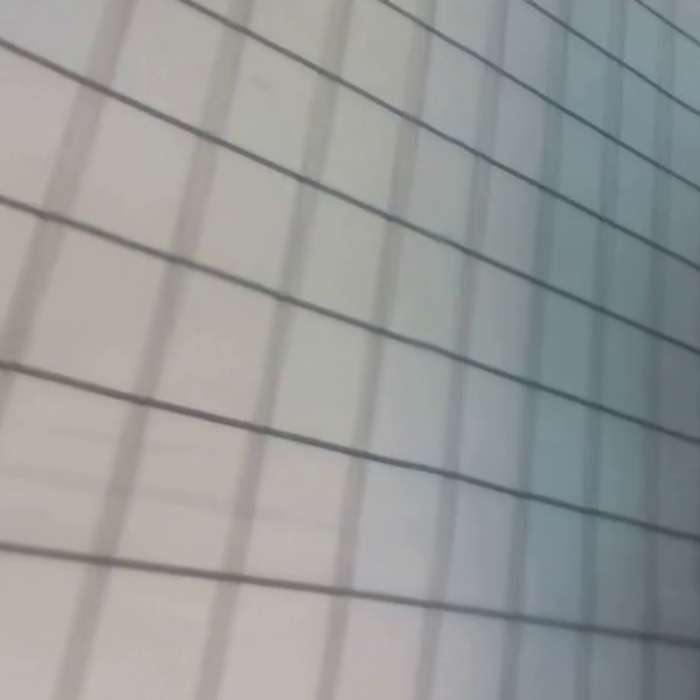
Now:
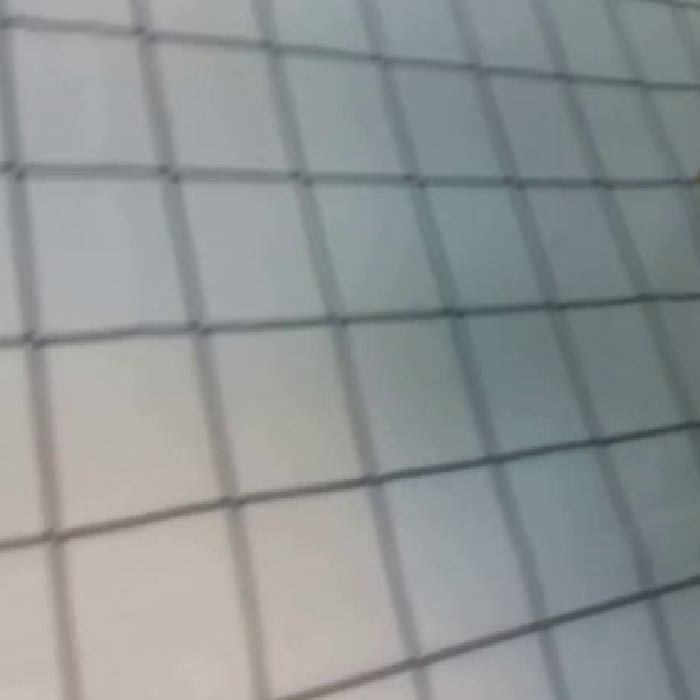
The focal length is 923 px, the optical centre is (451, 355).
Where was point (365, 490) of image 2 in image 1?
[508, 499]
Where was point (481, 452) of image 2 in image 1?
[580, 503]
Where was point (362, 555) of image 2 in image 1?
[496, 540]
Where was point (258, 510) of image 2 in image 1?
[449, 486]
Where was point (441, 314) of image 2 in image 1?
[583, 399]
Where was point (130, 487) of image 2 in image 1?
[388, 441]
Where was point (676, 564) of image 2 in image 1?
[670, 629]
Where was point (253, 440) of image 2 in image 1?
[458, 439]
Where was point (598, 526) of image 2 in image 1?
[632, 583]
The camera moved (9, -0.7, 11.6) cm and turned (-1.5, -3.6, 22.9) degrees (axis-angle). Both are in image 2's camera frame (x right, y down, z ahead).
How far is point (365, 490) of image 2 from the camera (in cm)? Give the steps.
In image 1: (508, 499)
Lens distortion: small
With the camera's turn undone = (508, 499) rotated by (1.5, 3.6, -22.9) degrees = (612, 431)
Parallax in x = 612 − 365 = 247 px
Pixels from centre = 612 − 451 = 161 px
Depth = (focal length × move right − pixels from centre × move ahead) / parallax = (923 × 9 − 161 × 11.6) / 247 = (8307 − 1867.6) / 247 = 6439.4 / 247 = 26.1 cm
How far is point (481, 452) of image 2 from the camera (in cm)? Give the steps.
In image 1: (580, 503)
Lens distortion: small
With the camera's turn undone = (580, 503) rotated by (1.5, 3.6, -22.9) degrees = (681, 407)
Parallax in x = 681 − 481 = 200 px
Pixels from centre = 681 − 451 = 230 px
Depth = (focal length × move right − pixels from centre × move ahead) / parallax = (923 × 9 − 230 × 11.6) / 200 = (8307 − 2668) / 200 = 5639 / 200 = 28.2 cm
